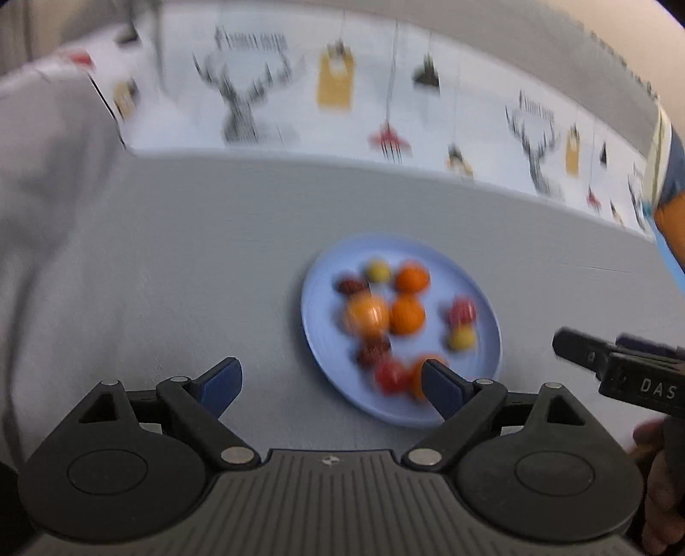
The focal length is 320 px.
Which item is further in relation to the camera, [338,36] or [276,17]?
[338,36]

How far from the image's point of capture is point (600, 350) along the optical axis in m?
0.135

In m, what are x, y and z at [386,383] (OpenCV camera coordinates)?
(0.041, 0.077, 0.240)

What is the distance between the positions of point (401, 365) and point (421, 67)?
534mm

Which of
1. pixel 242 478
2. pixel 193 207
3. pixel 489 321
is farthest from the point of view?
pixel 193 207

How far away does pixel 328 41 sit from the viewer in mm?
439

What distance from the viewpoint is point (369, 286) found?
305 millimetres

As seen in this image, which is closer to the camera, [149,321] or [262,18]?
[149,321]

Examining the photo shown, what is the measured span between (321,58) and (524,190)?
471 millimetres

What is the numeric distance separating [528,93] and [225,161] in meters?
0.653

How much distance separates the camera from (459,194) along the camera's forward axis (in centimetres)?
47.3

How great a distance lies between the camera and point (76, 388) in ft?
0.616

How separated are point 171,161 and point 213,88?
6.92 inches

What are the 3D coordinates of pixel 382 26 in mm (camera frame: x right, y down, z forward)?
(88, -468, 431)

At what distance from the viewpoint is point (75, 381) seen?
0.625ft

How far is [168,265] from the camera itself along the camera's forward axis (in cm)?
28.4

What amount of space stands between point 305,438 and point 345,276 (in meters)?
0.152

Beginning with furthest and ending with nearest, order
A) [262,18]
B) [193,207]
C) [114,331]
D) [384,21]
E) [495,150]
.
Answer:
[495,150] → [384,21] → [262,18] → [193,207] → [114,331]

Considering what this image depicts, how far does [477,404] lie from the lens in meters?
0.080

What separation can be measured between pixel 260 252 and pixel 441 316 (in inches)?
7.70

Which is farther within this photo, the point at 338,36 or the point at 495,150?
the point at 495,150

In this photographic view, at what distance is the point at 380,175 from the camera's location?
1.484 feet

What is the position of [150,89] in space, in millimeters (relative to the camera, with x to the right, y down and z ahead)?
(-316, -339, 405)
